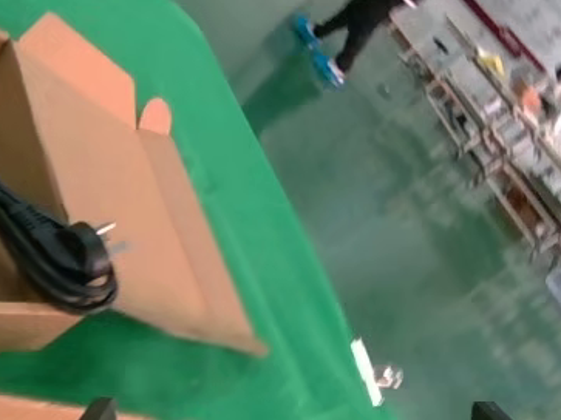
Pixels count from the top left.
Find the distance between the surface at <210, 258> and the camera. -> Looks like 0.583 metres.
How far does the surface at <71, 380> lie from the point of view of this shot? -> That's 0.393 metres.
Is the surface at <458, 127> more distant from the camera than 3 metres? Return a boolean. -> true
